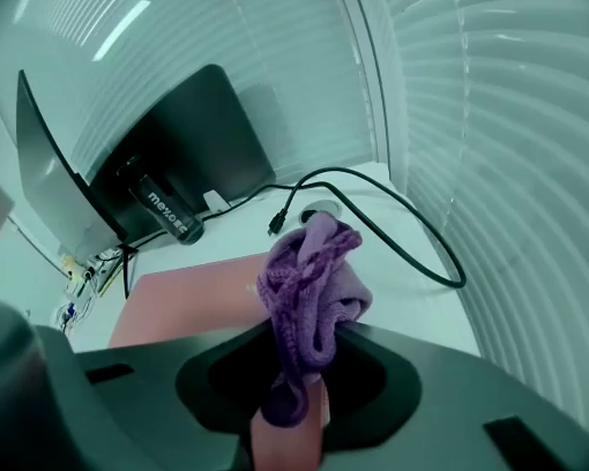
Q1. What's the depth of point (185, 243) in this frame (inches)? Reply in plain English.
A1. 13.5 in.

Q2. From the cloth at (311, 290), how far is point (408, 322) (inches)? Reply in plain English.
A2. The distance is about 4.2 in.

Q3. Which is at less depth: the cloth at (311, 290) or point (385, 126)? Reply in plain English.
A3. It looks like the cloth at (311, 290) is nearer.

Q4. From the camera, how far is point (349, 172) (inches)? Reply in plain English.
A4. Depth: 9.1 in.

